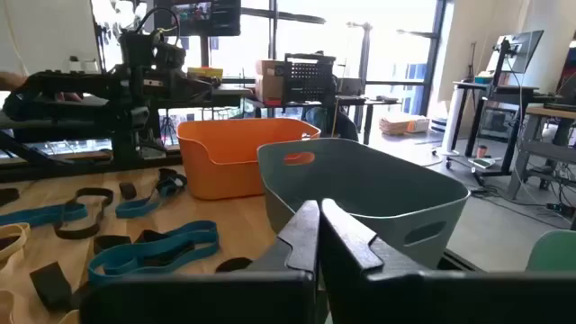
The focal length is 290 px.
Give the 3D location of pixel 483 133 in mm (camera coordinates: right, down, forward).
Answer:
(2902, -446, 4405)

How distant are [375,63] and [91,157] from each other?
4287mm

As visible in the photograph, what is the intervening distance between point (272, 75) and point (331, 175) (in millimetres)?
1996

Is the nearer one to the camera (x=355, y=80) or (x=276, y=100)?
(x=276, y=100)

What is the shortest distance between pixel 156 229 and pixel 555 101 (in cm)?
355.0

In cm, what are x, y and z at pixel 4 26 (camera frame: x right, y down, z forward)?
(-151.8, -71.6, 152.5)

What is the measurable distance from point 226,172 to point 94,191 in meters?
0.252

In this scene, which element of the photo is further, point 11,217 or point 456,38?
point 456,38

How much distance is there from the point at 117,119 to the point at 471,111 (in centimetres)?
435.7

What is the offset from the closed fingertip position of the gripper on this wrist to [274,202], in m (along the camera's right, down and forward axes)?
(-0.036, 0.036, 0.298)

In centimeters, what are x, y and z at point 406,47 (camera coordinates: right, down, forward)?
(174.2, -178.0, 446.2)

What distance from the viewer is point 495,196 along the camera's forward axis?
2756mm

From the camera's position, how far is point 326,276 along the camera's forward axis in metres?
0.088

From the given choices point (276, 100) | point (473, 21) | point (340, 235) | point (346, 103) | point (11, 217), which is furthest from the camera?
point (473, 21)

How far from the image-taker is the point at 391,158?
0.442 m

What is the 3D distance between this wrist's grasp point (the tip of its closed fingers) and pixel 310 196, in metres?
0.427

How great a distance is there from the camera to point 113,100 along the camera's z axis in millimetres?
560

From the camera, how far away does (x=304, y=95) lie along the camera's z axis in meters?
2.533

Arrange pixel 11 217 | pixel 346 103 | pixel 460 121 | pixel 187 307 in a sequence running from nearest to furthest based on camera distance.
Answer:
pixel 187 307 → pixel 11 217 → pixel 346 103 → pixel 460 121

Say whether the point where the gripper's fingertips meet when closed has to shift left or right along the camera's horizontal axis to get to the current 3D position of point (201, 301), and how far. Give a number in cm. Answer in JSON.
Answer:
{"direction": "left", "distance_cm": 2.2}

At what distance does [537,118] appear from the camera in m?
2.575

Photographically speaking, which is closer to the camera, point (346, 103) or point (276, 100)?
point (276, 100)

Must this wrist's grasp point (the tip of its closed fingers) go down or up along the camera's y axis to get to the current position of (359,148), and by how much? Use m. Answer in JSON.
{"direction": "up", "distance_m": 0.044}

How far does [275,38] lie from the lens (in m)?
3.582

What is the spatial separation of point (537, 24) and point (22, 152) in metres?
4.350

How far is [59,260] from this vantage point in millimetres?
360

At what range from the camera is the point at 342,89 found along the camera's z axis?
111.28 inches
